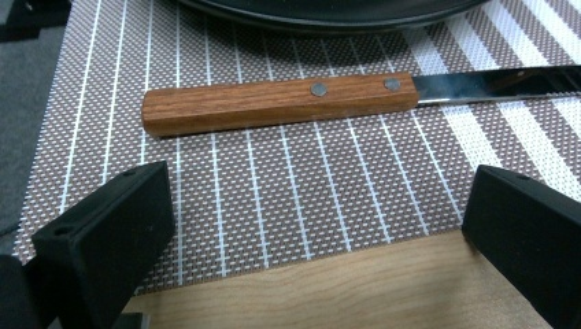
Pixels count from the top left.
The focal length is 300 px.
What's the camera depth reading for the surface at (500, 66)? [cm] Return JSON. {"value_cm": 13}
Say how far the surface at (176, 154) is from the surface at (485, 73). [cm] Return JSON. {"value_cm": 12}
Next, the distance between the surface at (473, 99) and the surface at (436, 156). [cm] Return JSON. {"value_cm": 3}
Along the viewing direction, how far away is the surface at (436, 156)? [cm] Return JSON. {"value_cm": 10}
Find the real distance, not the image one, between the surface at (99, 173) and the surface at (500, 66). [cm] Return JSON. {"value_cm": 16}
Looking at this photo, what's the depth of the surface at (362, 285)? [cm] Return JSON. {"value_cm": 9}
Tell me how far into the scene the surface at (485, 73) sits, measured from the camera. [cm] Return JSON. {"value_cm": 12}
